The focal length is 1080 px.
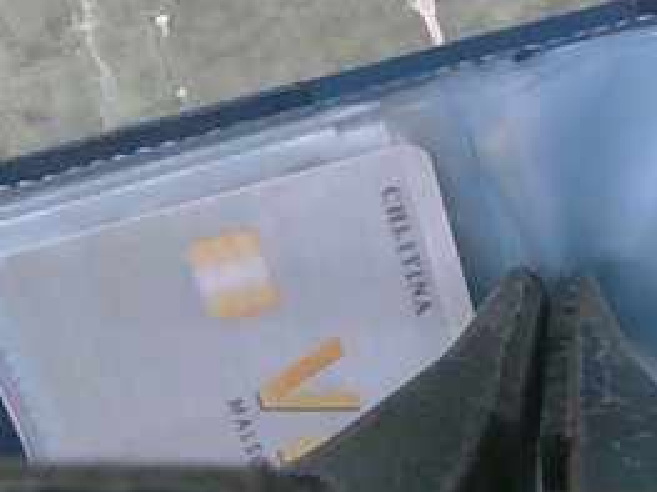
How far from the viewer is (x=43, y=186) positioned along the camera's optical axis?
0.152m

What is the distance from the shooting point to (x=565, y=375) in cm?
10.3

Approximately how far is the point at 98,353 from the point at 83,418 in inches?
0.41

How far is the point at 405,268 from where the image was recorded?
0.149 metres

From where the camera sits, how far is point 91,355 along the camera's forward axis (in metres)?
0.158

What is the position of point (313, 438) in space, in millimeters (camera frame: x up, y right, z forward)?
(-27, -1, 160)

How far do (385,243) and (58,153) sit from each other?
43mm

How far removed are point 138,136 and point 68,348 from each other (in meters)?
0.031

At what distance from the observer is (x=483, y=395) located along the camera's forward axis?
9.7cm

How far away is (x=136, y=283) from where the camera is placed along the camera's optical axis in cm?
15.4

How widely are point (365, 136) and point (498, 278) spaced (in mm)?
27

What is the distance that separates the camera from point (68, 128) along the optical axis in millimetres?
150

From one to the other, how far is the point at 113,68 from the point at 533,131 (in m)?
0.054

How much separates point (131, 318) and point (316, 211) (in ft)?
0.095

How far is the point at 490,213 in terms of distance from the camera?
14.7cm

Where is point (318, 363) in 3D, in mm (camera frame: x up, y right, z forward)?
(-16, -1, 155)

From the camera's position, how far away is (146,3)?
14.3cm

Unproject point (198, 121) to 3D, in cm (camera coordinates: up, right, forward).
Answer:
(1.6, -1.6, 14.7)
